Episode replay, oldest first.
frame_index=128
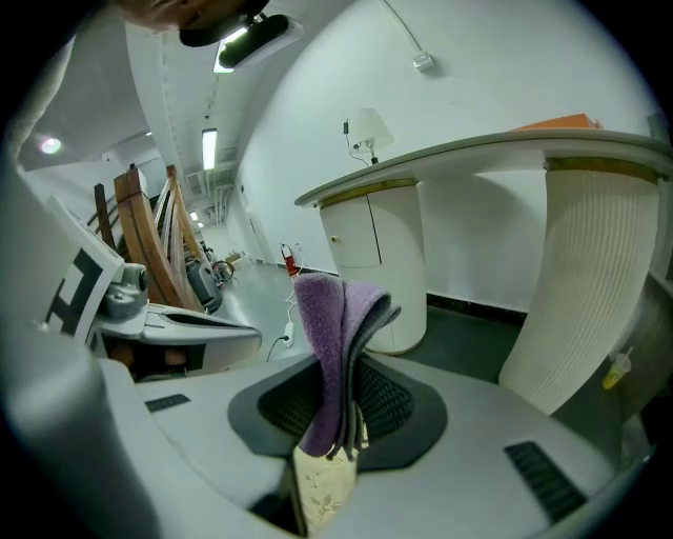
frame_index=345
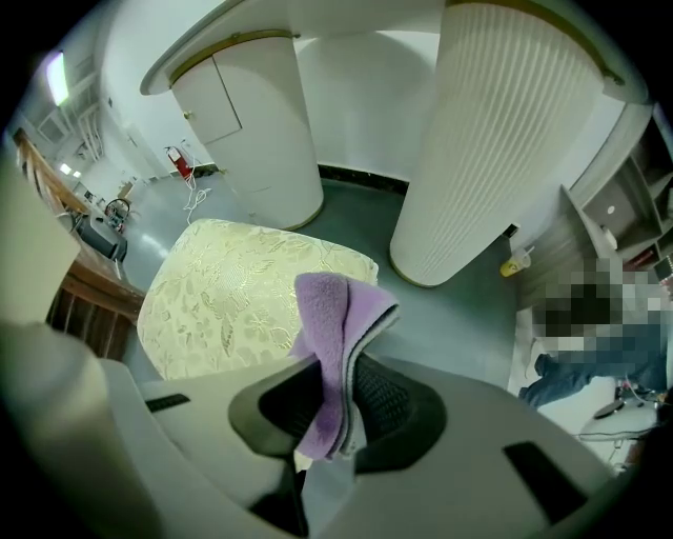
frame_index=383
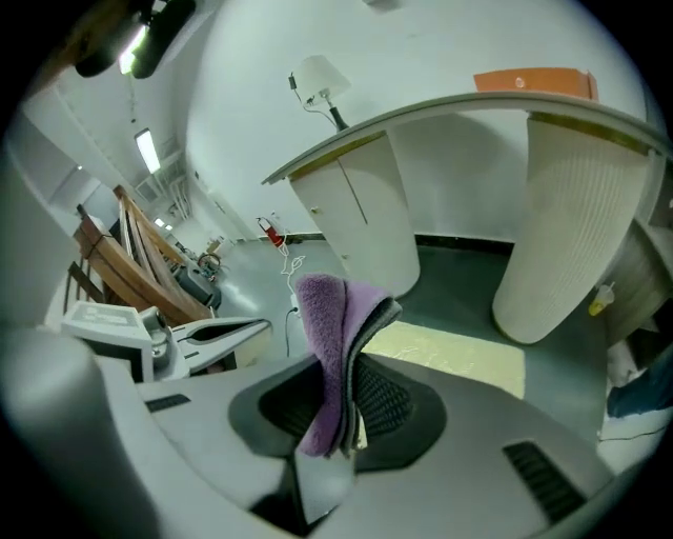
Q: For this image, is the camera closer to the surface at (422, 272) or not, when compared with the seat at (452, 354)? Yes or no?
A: No
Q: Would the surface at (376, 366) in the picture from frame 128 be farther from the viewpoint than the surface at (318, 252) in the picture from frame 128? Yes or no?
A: No
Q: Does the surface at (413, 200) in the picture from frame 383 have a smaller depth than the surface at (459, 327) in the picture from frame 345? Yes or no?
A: No
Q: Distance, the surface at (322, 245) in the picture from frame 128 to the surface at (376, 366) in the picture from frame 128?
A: 1.516 m
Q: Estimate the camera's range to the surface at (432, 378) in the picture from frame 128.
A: 0.061 m
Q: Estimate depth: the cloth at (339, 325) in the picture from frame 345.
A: 0.094 m
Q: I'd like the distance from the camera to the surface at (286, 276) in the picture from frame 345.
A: 0.149 m
